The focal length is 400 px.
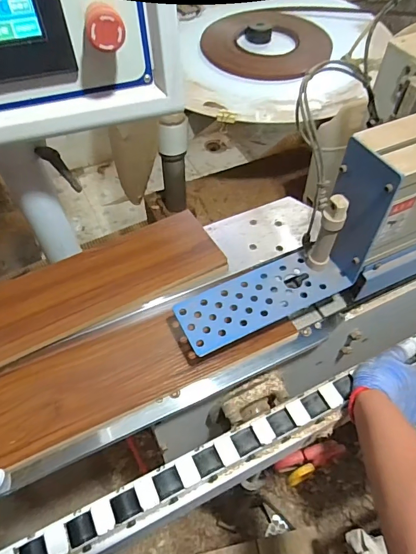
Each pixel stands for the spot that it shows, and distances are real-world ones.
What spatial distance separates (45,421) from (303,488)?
3.624 ft

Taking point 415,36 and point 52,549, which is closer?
point 52,549

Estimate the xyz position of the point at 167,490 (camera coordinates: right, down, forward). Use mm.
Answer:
(-45, 238, 447)

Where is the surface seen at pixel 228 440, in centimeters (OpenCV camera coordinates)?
(2.5, 19.5, 48.1)

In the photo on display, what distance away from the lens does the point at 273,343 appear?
556 mm

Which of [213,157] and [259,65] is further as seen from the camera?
[213,157]

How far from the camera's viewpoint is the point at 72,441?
0.484m

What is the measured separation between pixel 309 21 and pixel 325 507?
1436 millimetres

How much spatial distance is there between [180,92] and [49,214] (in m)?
0.286

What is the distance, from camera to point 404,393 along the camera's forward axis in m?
0.496

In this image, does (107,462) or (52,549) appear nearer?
(52,549)

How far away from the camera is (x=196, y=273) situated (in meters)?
0.586

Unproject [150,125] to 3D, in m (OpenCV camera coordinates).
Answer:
(-0.127, -0.339, 0.900)

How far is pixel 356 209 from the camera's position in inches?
18.51

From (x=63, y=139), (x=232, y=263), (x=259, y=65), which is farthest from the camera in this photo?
(x=63, y=139)

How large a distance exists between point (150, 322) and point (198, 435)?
0.229 m

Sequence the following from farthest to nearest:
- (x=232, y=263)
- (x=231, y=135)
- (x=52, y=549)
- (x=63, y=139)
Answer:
(x=231, y=135) > (x=63, y=139) > (x=232, y=263) > (x=52, y=549)

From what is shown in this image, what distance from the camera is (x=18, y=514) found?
3.980 feet

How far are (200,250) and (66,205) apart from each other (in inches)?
67.62

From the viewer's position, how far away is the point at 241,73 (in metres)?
1.049

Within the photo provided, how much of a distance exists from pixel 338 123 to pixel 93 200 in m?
1.618

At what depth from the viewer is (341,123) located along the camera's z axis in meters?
0.848

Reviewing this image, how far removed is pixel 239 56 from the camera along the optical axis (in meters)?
1.073
